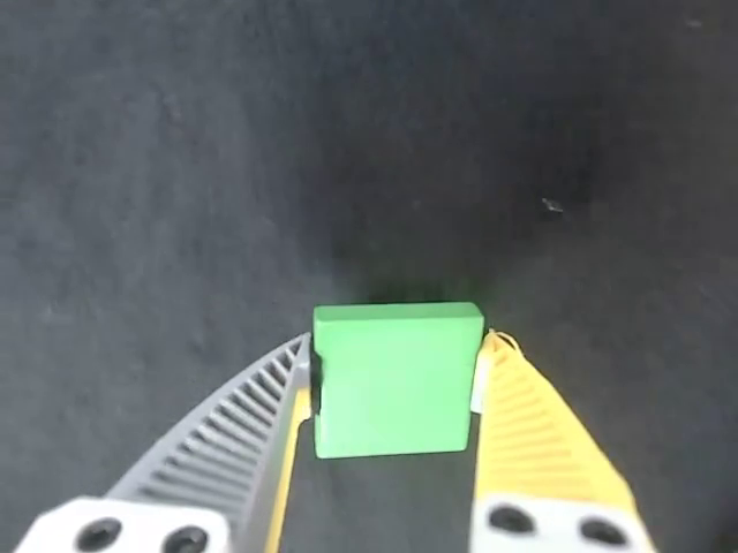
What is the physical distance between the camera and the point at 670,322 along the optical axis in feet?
0.500

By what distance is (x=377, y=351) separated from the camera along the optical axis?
0.116 metres

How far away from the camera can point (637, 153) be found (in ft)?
0.408

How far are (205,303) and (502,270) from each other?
3.07 inches

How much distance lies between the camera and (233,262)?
0.428 feet

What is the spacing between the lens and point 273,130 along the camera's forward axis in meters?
0.116

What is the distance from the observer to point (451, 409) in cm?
12.5

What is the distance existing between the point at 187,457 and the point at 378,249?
0.067m

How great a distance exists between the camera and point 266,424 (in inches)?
3.74

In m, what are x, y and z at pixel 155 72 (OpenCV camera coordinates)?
(-0.042, -0.041, 0.109)

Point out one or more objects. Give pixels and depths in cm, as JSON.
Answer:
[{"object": "green square", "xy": [394, 380], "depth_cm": 12.0}]

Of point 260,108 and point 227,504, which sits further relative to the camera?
point 260,108

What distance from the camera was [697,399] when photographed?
0.170m

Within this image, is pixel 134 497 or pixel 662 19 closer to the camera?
pixel 134 497

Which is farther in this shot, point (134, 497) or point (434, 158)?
point (434, 158)

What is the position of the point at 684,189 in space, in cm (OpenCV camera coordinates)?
(8.1, -2.0, 13.0)

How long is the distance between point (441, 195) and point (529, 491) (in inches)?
2.70

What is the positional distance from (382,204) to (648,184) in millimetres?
65
